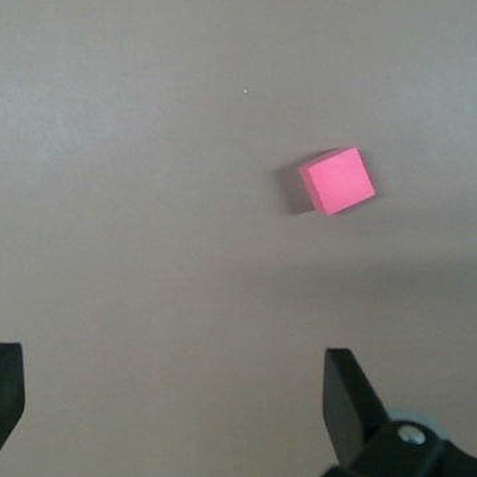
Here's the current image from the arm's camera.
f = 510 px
the pink cube @ (336, 177) offset above or below gripper aim (wrist camera) = 3.2 cm up
lateral correction for the pink cube @ (336, 177) = Right
the pink cube @ (336, 177) along-axis offset from the fingertips = 41.5 cm
